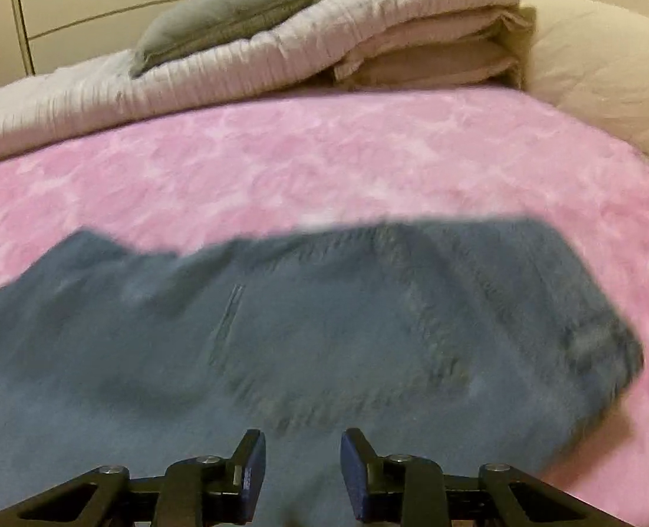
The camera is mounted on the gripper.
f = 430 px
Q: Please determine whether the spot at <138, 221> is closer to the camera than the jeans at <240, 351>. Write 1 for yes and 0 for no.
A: 0
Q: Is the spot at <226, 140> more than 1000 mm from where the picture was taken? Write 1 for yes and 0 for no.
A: 0
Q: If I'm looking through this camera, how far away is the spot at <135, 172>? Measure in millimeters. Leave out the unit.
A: 557
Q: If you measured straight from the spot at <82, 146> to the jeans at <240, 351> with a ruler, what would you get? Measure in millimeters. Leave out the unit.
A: 639
